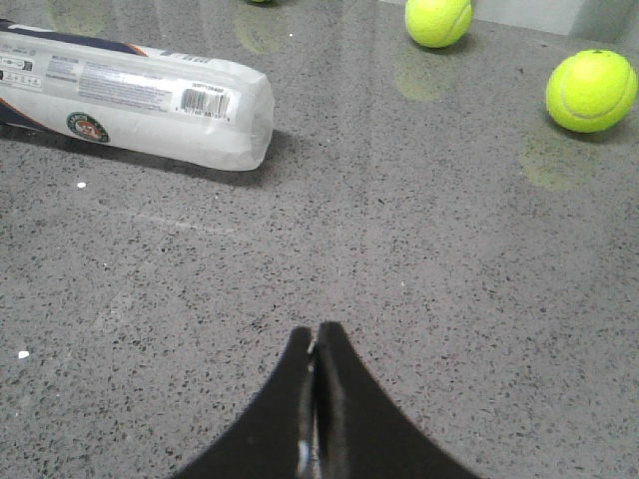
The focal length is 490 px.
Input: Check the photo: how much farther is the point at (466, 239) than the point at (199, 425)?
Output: 3.8 inches.
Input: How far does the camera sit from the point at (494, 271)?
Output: 12.3 inches.
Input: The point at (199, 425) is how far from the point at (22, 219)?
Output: 7.4 inches.
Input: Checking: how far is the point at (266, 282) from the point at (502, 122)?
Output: 10.6 inches.
